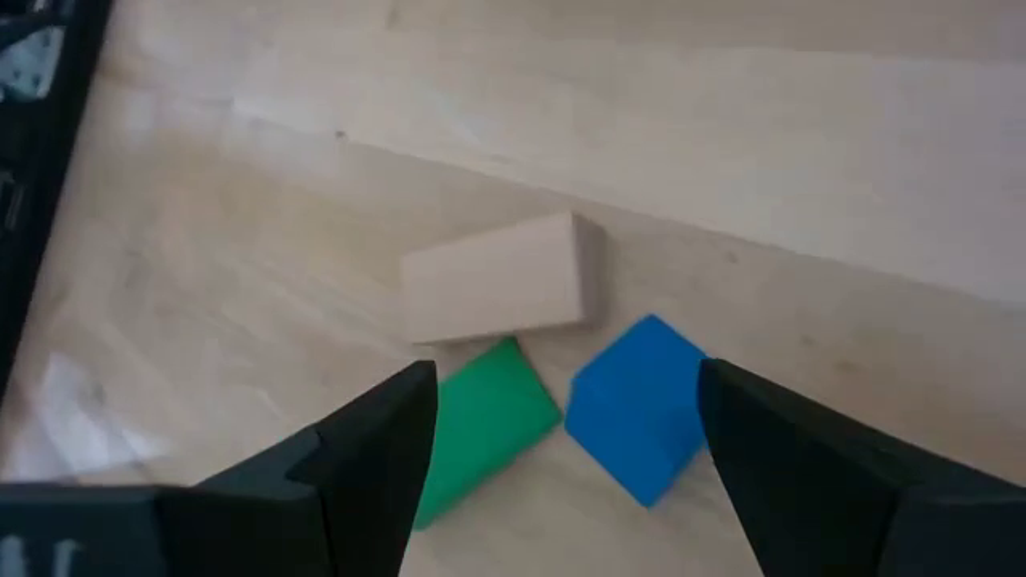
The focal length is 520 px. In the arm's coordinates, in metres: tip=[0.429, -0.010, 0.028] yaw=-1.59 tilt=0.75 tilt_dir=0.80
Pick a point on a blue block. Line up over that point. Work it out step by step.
Blue block: pixel (638, 406)
Going straight down, the gripper lands at: (596, 376)
Gap right in the picture ≈ 0.009 m
Gap up in the picture ≈ -0.007 m
Picture right, in the arm's axes = (cos(yaw), sin(yaw)) = (cos(-1.59), sin(-1.59)) = (-0.019, -1.000)
Picture up, in the arm's axes = (-sin(yaw), cos(yaw)) = (1.000, -0.019)
Move = gap right * picture right + gap up * picture up = 0.009 * (-0.019, -1.000) + (-0.007) * (1.000, -0.019) = (-0.007, -0.009) m
Goal = tip + move = (0.429, -0.010) + (-0.007, -0.009) = (0.422, -0.019) m
Distance to move = sqrt((-0.007)^2 + (-0.009)^2) = 0.011 m
Lined up before moving (within 0.02 m)? 0.011 < 0.02, so yes
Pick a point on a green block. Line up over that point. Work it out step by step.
Green block: pixel (481, 420)
Going straight down, the gripper lands at: (596, 376)
Gap right in the picture ≈ -0.038 m
Gap up in the picture ≈ -0.014 m
Picture right, in the arm's axes = (cos(yaw), sin(yaw)) = (cos(-1.59), sin(-1.59)) = (-0.019, -1.000)
Picture up, in the arm's axes = (-sin(yaw), cos(yaw)) = (1.000, -0.019)
Move = gap right * picture right + gap up * picture up = -0.038 * (-0.019, -1.000) + (-0.014) * (1.000, -0.019) = (-0.013, 0.038) m
Goal = tip + move = (0.429, -0.010) + (-0.013, 0.038) = (0.416, 0.028) m
Distance to move = sqrt((-0.013)^2 + 0.038^2) = 0.040 m
Lined up before moving (within 0.02 m)? 0.040 >= 0.02, so no
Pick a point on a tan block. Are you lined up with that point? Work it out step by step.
Tan block: pixel (497, 276)
Going straight down, the gripper lands at: (596, 376)
Gap right in the picture ≈ -0.032 m
Gap up in the picture ≈ 0.026 m
Picture right, in the arm's axes = (cos(yaw), sin(yaw)) = (cos(-1.59), sin(-1.59)) = (-0.019, -1.000)
Picture up, in the arm's axes = (-sin(yaw), cos(yaw)) = (1.000, -0.019)
Move = gap right * picture right + gap up * picture up = -0.032 * (-0.019, -1.000) + 0.026 * (1.000, -0.019) = (0.027, 0.032) m
Goal = tip + move = (0.429, -0.010) + (0.027, 0.032) = (0.456, 0.022) m
Distance to move = sqrt(0.027^2 + 0.032^2) = 0.042 m
Lined up (within 0.02 m)? 0.042 >= 0.02, so no
